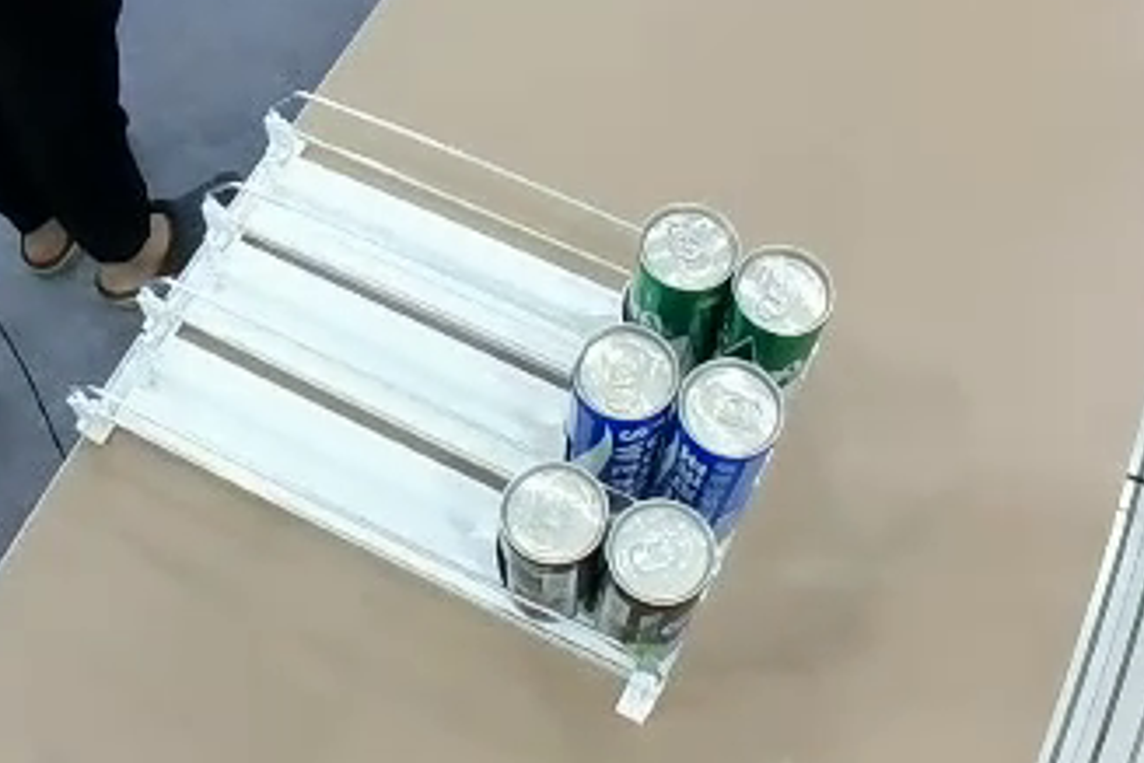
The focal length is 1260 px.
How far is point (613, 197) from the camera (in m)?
0.799
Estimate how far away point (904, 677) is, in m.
0.667
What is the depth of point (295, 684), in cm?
68.9
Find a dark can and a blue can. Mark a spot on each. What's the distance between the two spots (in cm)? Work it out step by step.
Dark can: at (551, 509), depth: about 59.0 cm
Blue can: at (631, 372), depth: about 59.6 cm
Gap in the image plane: about 7.5 cm
Depth gap = 59.6 - 59.0 = 0.6 cm
Straight-line distance = sqrt(gap in the image plane^2 + depth gap^2) = sqrt(7.5^2 + 0.6^2) = 7.5 cm
